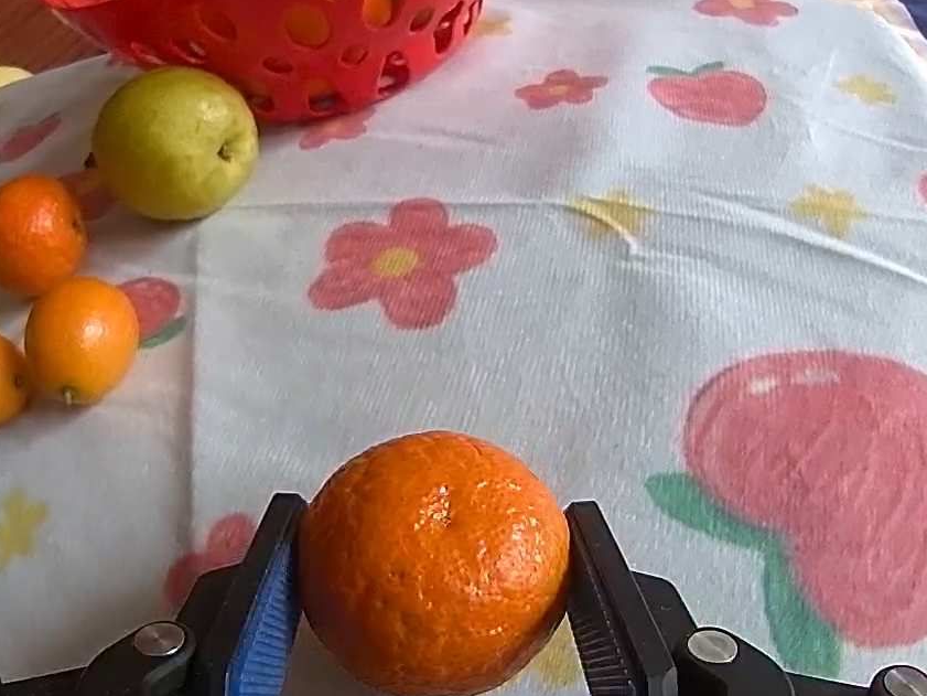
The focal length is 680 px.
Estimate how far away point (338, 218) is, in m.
0.223
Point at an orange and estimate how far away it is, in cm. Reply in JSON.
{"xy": [434, 563], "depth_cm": 9.4}
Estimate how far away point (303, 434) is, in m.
0.167
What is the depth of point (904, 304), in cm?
15.4
